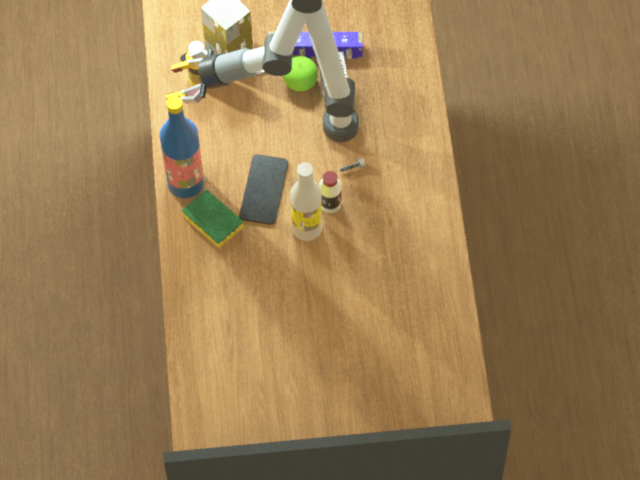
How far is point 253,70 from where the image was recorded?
392.4 cm

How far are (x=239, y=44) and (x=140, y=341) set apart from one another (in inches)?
39.23

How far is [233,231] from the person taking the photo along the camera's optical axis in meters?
4.039

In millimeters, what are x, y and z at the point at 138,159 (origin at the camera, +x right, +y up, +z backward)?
(-457, 203, -5118)

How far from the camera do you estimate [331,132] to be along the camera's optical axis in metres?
4.129

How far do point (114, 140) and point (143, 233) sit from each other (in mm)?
282

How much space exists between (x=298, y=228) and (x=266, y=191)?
12.8 cm

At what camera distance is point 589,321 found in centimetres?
488.7

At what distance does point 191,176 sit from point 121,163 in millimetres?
1114

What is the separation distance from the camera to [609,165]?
5093 millimetres

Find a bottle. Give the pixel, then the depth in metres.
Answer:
(330, 192), 4.008 metres

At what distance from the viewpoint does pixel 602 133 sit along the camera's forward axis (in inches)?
202.29

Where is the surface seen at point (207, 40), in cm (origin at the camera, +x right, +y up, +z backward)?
(-23.2, 41.2, -419.7)

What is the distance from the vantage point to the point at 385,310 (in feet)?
13.027

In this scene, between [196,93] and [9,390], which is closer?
[196,93]

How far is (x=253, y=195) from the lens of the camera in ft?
13.413

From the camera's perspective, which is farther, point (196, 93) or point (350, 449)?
point (196, 93)

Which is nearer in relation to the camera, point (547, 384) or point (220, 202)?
point (220, 202)
